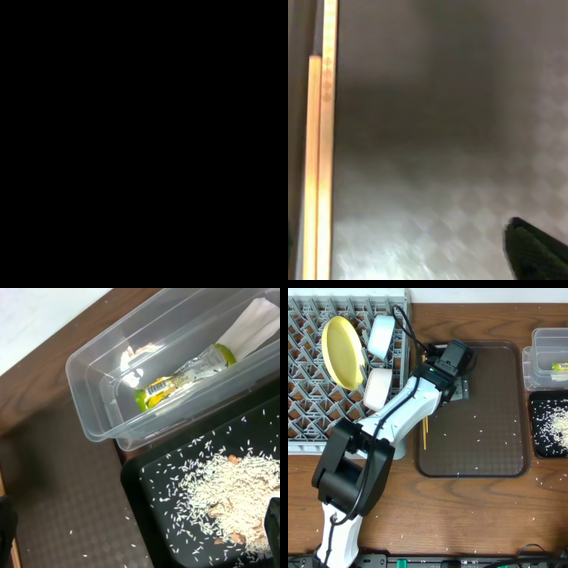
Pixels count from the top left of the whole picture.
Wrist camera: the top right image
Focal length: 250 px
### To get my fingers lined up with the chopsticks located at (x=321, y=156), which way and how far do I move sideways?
left 4.5 cm

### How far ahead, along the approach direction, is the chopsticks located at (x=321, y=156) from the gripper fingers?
5.8 cm

